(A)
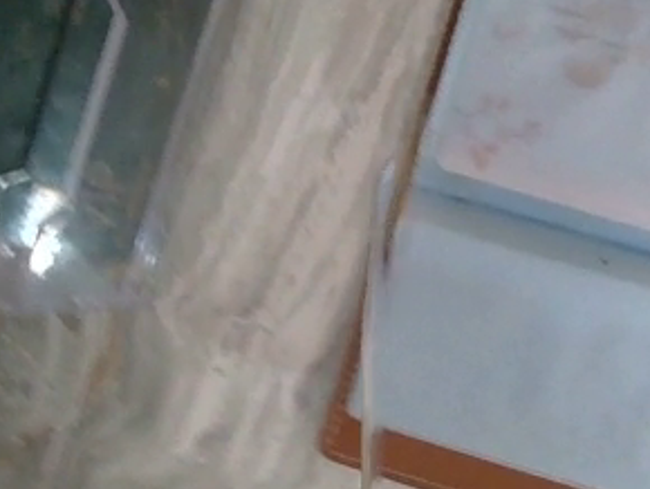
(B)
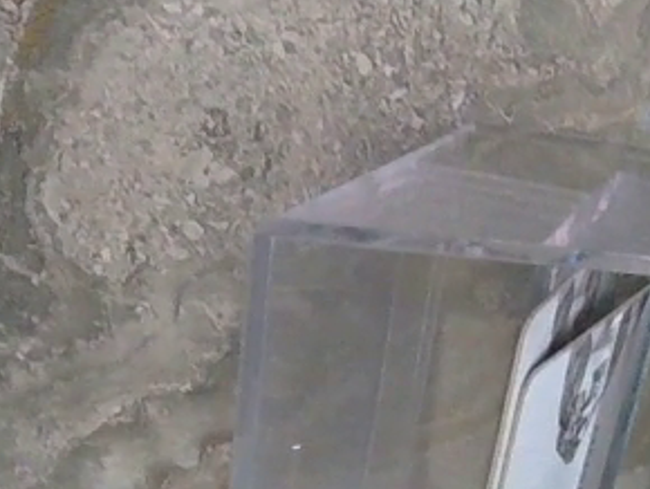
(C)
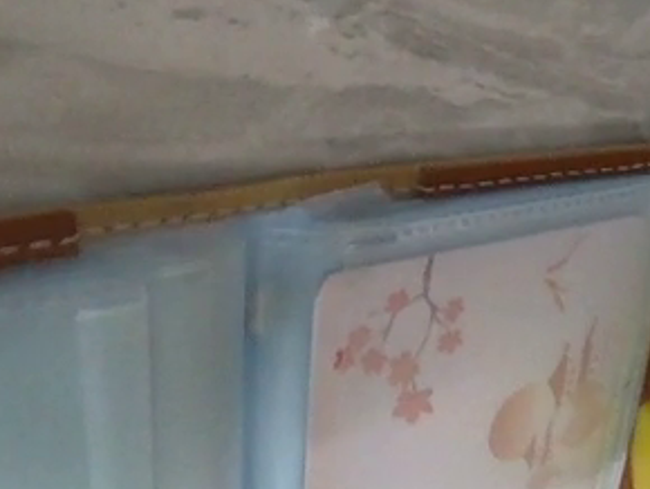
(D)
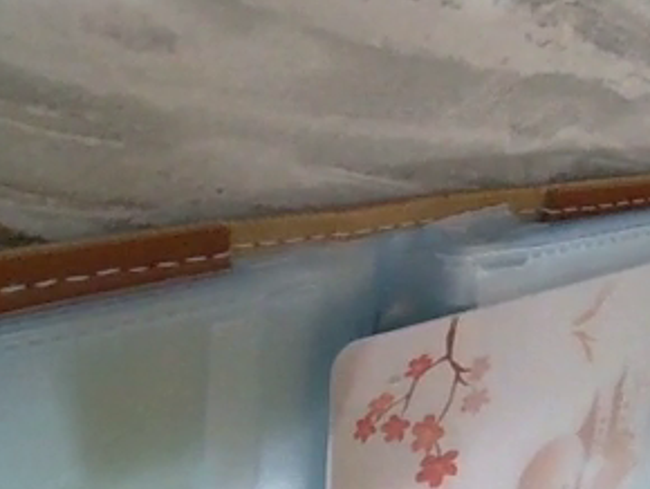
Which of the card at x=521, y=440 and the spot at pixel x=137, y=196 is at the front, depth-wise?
the spot at pixel x=137, y=196

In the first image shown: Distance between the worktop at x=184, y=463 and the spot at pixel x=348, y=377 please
5.6 cm

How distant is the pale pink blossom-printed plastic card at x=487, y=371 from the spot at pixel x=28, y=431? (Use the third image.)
5.9 cm

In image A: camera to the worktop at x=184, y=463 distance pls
26.0 cm

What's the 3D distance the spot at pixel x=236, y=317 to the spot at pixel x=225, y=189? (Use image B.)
2.6 cm

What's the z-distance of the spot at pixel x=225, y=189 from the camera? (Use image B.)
16.6 cm

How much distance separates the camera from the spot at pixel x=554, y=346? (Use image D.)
11.0 cm

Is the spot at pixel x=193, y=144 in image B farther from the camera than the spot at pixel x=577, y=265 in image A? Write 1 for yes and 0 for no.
0

